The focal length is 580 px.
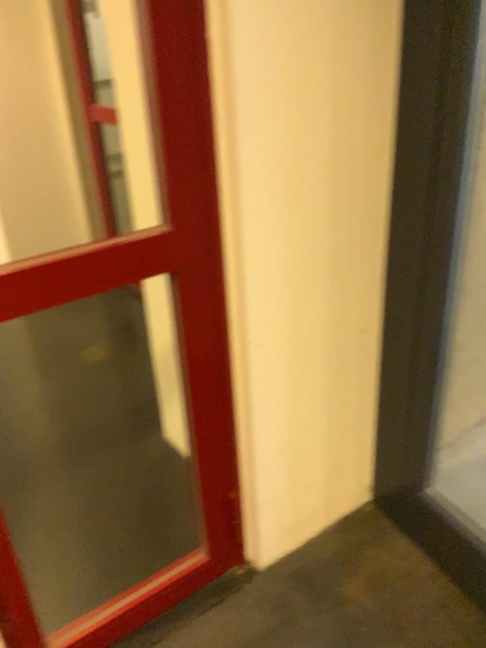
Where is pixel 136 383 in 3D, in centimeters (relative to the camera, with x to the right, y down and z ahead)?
(-50, 28, 274)

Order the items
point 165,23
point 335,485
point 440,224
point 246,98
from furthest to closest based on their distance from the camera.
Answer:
point 335,485 → point 440,224 → point 246,98 → point 165,23

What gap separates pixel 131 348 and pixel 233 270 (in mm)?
1839

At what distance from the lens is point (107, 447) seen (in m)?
2.33

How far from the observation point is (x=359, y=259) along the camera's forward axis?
1504 millimetres

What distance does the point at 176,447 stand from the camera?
80.5 inches

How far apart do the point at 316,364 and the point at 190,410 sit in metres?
0.35

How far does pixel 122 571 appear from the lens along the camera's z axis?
1.78 m

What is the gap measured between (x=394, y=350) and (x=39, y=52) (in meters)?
2.86

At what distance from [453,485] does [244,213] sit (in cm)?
136

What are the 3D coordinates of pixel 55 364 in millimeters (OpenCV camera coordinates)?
(-951, 206, 2951)

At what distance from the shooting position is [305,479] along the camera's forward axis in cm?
173

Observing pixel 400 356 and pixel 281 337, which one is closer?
pixel 281 337

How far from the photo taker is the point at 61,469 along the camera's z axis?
2.24m

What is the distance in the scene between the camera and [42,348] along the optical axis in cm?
312

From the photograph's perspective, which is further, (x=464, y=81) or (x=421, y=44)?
(x=464, y=81)

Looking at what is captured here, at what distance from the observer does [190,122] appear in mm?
1199

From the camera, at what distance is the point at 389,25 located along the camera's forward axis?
126 cm

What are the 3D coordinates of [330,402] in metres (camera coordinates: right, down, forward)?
(0.25, 0.22, 1.66)

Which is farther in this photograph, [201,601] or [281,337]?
[201,601]

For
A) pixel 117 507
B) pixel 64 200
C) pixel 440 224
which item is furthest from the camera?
pixel 64 200

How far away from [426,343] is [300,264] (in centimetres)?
49

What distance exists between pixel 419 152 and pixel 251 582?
130 cm
